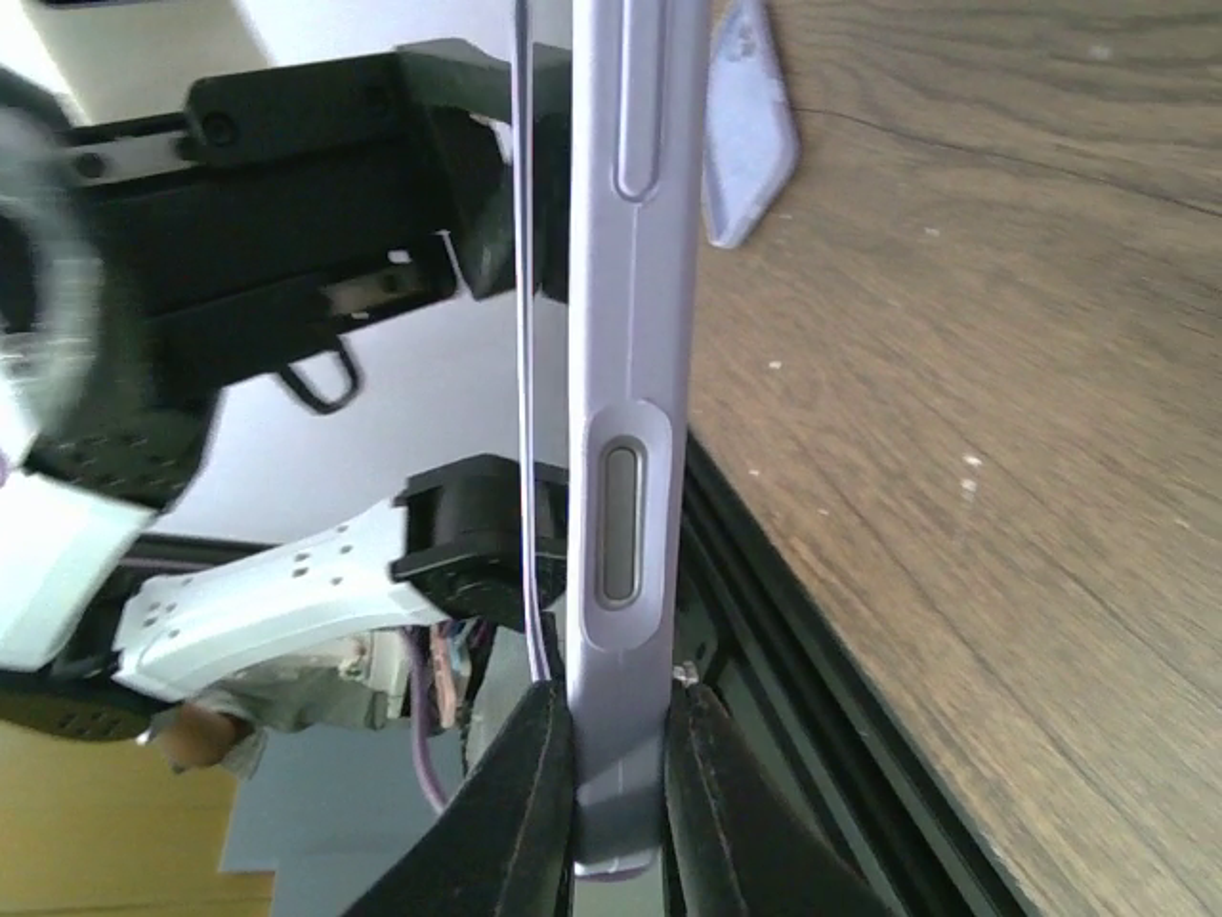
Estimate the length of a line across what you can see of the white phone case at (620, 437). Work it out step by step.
Real size ≈ 1.1 cm
Endpoints: (571, 437), (684, 438)
Apparent size = √((684 − 571)² + (438 − 437)²) = 113 px
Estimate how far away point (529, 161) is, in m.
0.143
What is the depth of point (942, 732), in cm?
24.4
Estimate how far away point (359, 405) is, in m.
0.698
